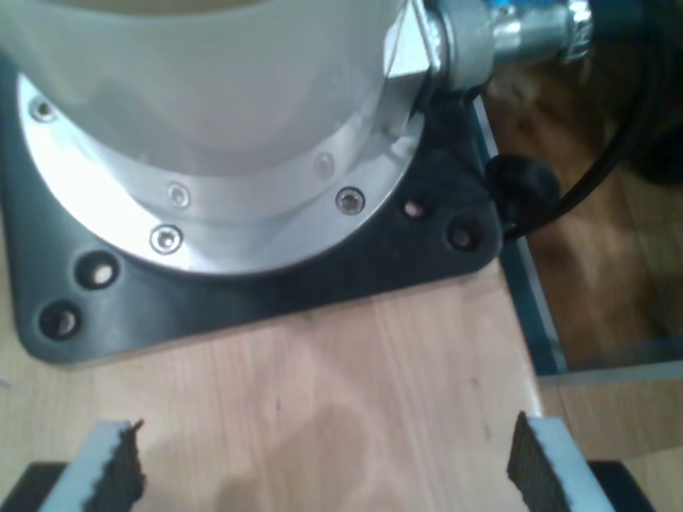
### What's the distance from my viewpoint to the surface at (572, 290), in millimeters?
927 millimeters

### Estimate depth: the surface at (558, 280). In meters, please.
0.928 meters

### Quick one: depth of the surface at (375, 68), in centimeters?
10.6 centimeters

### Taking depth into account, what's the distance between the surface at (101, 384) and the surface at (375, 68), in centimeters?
13.5 centimeters

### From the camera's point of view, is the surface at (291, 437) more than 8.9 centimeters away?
Yes

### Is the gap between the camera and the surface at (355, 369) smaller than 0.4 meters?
Yes

